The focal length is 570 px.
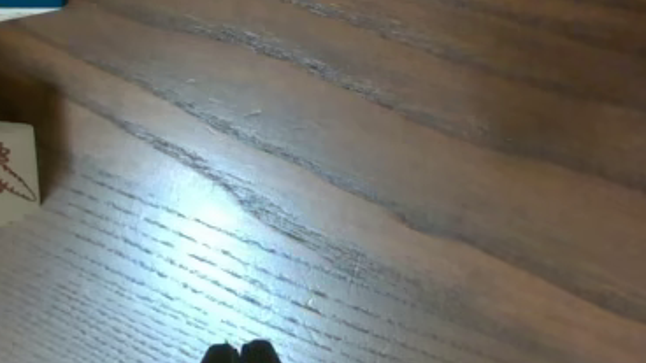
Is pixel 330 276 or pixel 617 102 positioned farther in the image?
pixel 330 276

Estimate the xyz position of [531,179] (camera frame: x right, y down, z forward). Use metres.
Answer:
(0.049, 0.000, 0.145)

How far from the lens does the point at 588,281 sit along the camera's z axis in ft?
0.486

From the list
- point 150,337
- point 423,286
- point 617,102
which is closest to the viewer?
point 617,102

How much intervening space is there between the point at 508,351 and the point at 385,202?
5.0 centimetres

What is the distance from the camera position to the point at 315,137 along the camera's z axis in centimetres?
15.5

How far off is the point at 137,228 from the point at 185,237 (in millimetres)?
17

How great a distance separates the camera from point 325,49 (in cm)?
14.8

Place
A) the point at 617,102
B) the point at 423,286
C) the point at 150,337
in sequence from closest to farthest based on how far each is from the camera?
the point at 617,102
the point at 423,286
the point at 150,337

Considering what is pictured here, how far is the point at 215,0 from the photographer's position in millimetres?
151

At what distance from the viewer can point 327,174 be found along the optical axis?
0.157 m

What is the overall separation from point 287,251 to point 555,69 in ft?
0.270

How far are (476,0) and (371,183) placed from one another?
0.051 m

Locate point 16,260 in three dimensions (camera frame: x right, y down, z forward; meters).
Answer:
(-0.112, 0.029, 0.194)

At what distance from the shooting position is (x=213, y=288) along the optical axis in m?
0.176

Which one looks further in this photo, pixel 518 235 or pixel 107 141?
pixel 107 141

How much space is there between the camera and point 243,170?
16.2 centimetres

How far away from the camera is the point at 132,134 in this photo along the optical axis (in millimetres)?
168

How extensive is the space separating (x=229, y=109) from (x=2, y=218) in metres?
0.082

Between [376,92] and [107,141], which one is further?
[107,141]

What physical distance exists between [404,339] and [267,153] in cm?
6.4

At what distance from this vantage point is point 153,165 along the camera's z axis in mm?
169

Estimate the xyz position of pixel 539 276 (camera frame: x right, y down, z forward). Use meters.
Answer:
(0.053, 0.023, 0.151)
